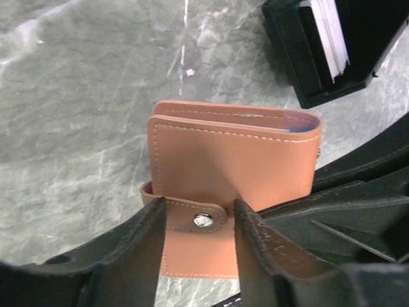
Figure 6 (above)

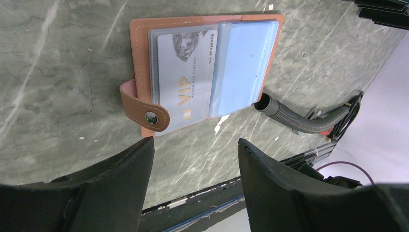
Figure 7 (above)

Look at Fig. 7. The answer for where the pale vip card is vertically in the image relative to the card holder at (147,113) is up.
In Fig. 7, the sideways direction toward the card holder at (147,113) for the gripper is left.
